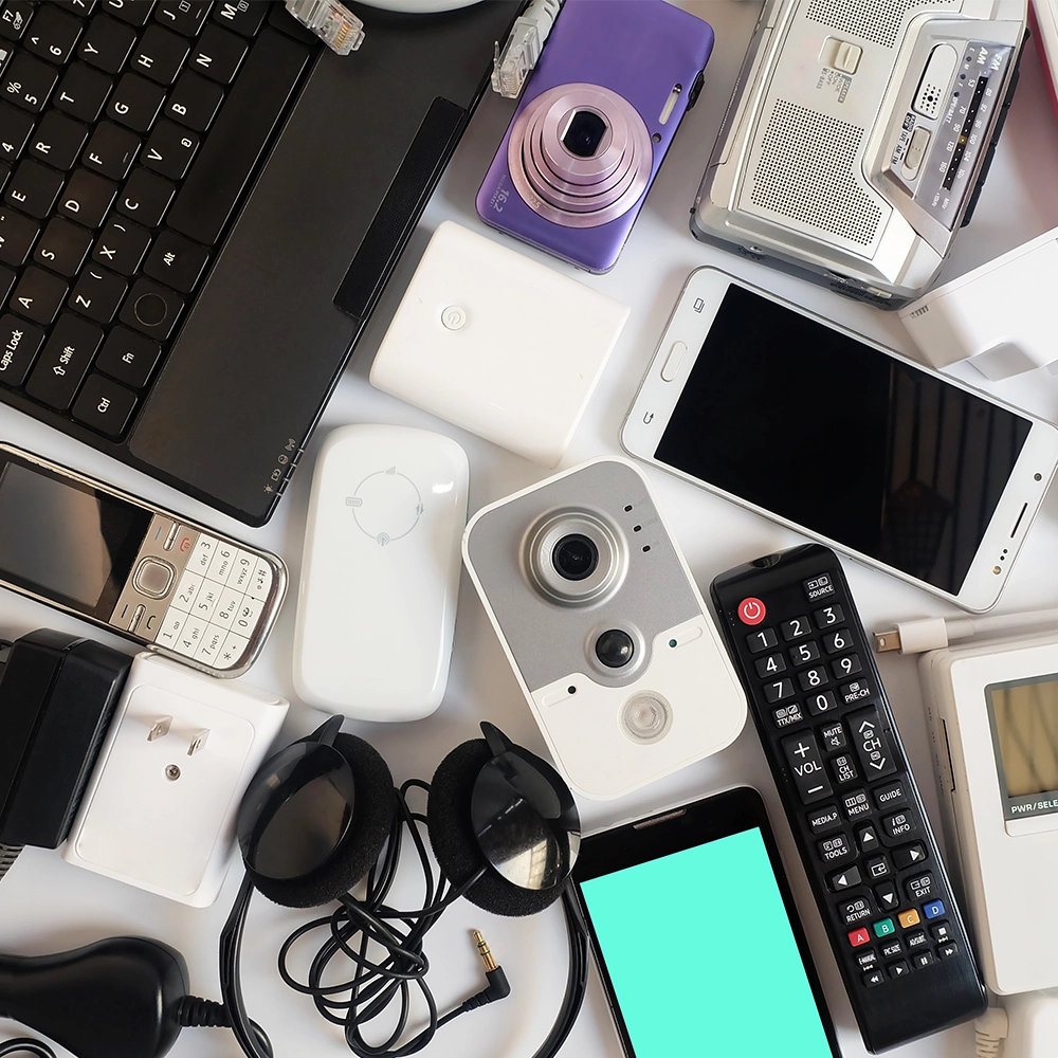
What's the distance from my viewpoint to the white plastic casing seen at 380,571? About 523 mm.
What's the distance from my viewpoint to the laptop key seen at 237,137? About 502 mm.
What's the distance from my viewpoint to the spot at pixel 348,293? About 506 mm.
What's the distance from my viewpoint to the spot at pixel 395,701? About 521 mm.
